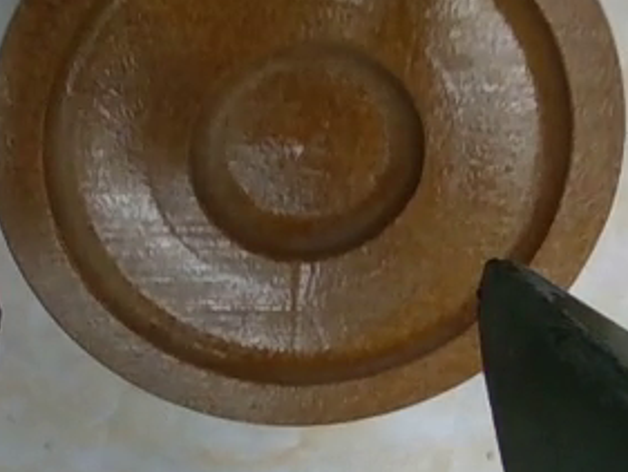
> How far from the camera would you say pixel (517,155) is?
17.2 cm
> What depth would a depth sensor at the camera report for pixel (79,408)?
20.0 cm
> depth of pixel (182,461)
20.7 cm
> Report the depth value at pixel (488,470).
21.3 cm
> What is the true 3D distance from pixel (401,23) to pixel (488,470)?
10.2 cm
> Could you tell me how far apart pixel (68,115) and pixel (79,408) really are?
6.7 cm
> How far back from the lens is pixel (401,23)?
16.0 cm
> dist pixel (182,461) to pixel (517,155)?
9.5 cm
